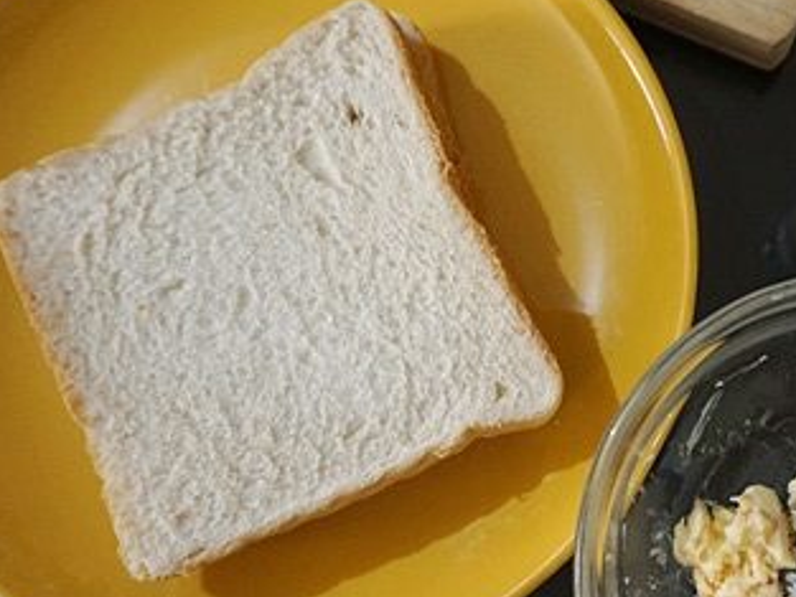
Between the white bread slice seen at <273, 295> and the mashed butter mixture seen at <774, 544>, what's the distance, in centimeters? About 15.3 centimeters
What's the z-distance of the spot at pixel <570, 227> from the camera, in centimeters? About 48.8 centimeters
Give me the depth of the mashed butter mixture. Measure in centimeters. About 42.1 centimeters
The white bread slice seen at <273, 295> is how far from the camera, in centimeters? About 48.0 centimeters
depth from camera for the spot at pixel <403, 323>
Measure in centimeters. About 47.9 centimeters
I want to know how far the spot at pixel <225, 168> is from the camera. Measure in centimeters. About 48.7 centimeters
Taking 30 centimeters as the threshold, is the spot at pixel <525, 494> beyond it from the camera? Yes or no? Yes
